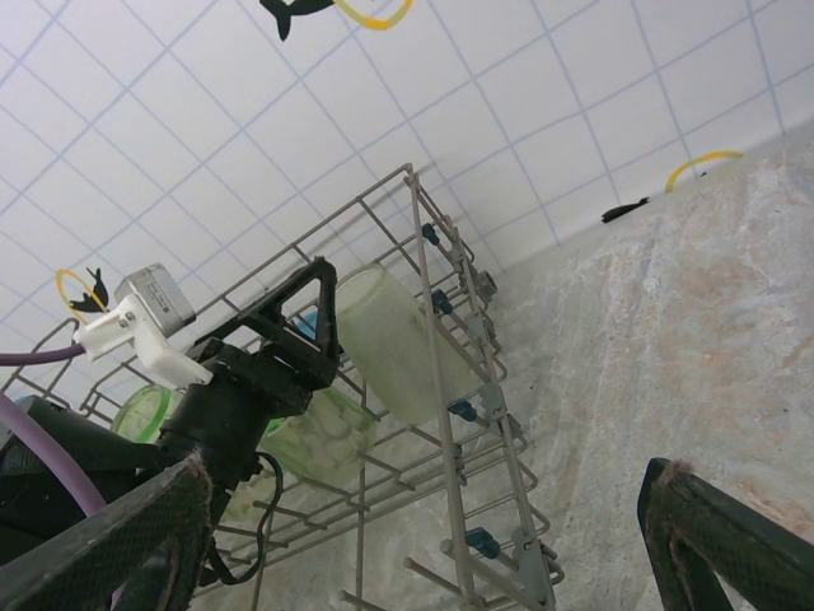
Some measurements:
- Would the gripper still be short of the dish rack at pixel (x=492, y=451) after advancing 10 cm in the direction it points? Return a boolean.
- True
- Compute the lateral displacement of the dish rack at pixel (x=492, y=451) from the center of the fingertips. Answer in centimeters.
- Just about 6.0 cm to the right.
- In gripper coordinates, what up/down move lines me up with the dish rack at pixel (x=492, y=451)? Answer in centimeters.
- Shift 20.6 cm down.
